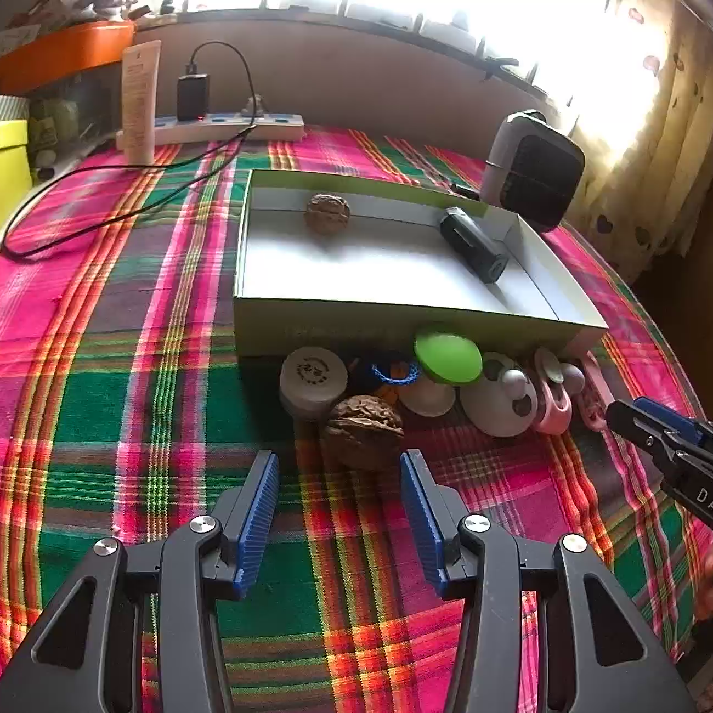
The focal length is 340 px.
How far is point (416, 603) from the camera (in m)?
0.104
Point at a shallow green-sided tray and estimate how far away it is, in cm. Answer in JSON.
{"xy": [393, 324], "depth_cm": 14.7}
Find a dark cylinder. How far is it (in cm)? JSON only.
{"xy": [473, 250], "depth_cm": 22.6}
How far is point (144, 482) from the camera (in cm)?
11.2
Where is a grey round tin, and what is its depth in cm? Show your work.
Position in the image: (311, 380)
Endpoints: (284, 406), (336, 355)
Size in pixels = √((336 − 284)² + (406 − 355)²) = 73 px
Actual size ≈ 3.0 cm
Depth = focal length × actual size / size in pixels = 340 × 3.0 / 73 = 14.0 cm
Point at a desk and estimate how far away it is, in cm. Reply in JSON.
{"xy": [63, 384], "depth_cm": 12.5}
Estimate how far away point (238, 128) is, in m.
0.331
